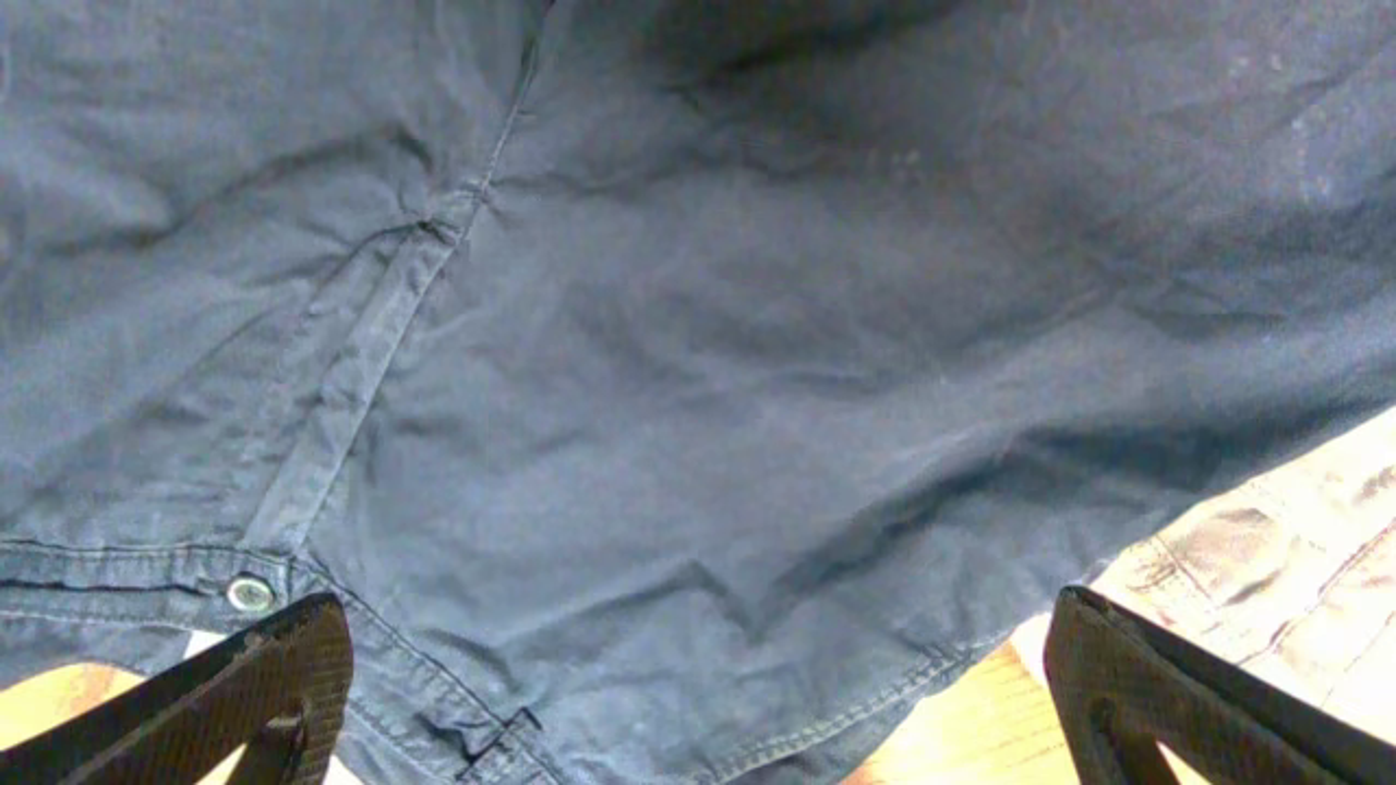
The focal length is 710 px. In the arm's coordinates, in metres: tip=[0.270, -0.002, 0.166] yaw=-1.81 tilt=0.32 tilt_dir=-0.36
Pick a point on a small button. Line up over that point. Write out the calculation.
Small button: at (249, 592)
Going straight down, the gripper lands at: (675, 437)
Gap right in the picture ≈ -0.159 m
Gap up in the picture ≈ -0.060 m
Picture right, in the arm's axes = (cos(yaw), sin(yaw)) = (cos(-1.81), sin(-1.81)) = (-0.237, -0.972)
Picture up, in the arm's axes = (-sin(yaw), cos(yaw)) = (0.972, -0.237)
Move = gap right × picture right + gap up × picture up = -0.159 × (-0.237, -0.972) + (-0.060) × (0.972, -0.237) = (-0.021, 0.169) m
Goal = tip + move = (0.270, -0.002) + (-0.021, 0.169) = (0.249, 0.167) m
Distance to move = √((-0.021)² + 0.169²) = 0.170 m
Lined up already (within 0.02 m)? 0.170 ≥ 0.02, so no
